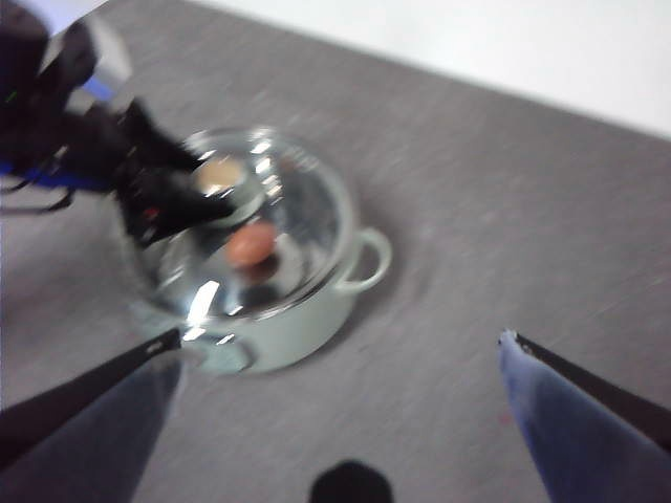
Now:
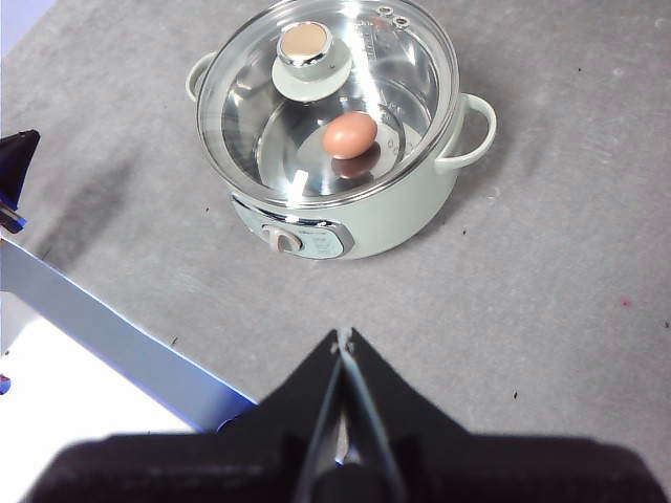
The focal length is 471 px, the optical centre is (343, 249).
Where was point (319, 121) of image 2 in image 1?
[226, 237]
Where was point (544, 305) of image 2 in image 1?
[435, 422]
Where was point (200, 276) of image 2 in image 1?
hidden
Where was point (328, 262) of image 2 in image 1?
[229, 376]
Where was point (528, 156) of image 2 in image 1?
[418, 281]
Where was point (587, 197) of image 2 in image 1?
[468, 320]
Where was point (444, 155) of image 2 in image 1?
[345, 279]
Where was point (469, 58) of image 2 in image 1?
[366, 195]
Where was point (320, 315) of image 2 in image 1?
[218, 432]
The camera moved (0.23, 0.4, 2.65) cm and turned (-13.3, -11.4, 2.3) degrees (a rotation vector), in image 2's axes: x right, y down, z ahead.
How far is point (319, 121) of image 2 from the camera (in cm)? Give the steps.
Match in image 1: (226, 237)
Lens distortion: small
With the camera's turn undone = (226, 237) rotated by (13.3, 11.4, -2.3) degrees = (318, 130)
Disparity in y = 130 − 121 = 9 px, too small to triangulate
Depth by eye ≈ 56.4 cm
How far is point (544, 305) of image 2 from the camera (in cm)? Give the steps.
Match in image 1: (435, 422)
Lens distortion: small
With the camera's turn undone = (435, 422) rotated by (13.3, 11.4, -2.3) degrees = (535, 306)
Disparity in x = 535 − 544 = -9 px, too small to triangulate
Depth by eye ≈ 45.4 cm
